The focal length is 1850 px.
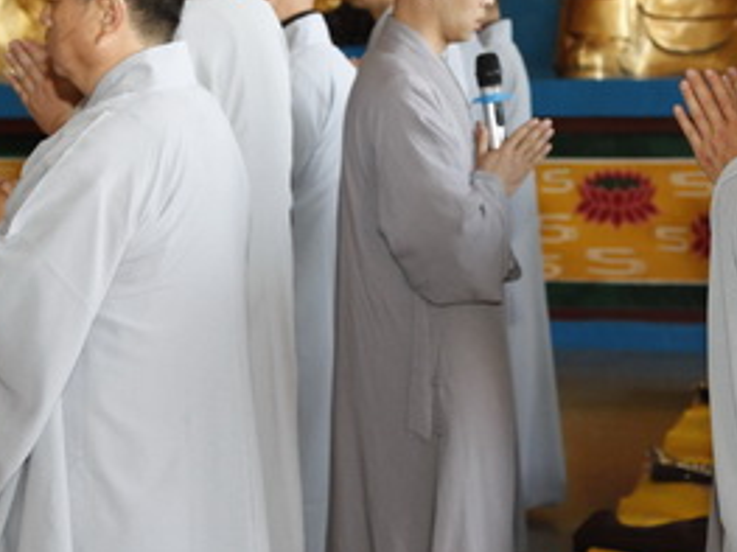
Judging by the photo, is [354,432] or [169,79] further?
[354,432]

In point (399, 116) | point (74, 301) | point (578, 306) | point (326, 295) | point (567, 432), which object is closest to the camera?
point (74, 301)

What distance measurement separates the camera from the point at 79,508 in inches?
98.7

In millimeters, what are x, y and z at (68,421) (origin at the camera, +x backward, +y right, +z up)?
(-2495, -405, -197)

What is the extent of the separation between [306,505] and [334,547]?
638 mm

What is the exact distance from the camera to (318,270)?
417cm

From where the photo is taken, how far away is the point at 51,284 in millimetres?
2420

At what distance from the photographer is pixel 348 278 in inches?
135

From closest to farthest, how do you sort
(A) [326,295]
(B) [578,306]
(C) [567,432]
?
(A) [326,295] → (C) [567,432] → (B) [578,306]

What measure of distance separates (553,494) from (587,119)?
2.46 metres

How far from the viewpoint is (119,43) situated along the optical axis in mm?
2609

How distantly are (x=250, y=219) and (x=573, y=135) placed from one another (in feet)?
14.6

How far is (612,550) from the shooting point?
442 centimetres

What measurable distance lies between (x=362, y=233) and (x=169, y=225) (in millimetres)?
898

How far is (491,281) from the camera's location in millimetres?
3313

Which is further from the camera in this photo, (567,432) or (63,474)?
(567,432)

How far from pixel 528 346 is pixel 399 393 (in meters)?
1.74

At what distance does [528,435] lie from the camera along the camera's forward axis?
5.17 metres

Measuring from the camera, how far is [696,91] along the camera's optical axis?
2551 millimetres

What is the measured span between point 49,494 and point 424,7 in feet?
4.39

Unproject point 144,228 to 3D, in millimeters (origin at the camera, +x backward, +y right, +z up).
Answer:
(-2525, -307, 65)

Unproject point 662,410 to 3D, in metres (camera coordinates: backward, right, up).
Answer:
(-6.37, 0.99, -0.45)
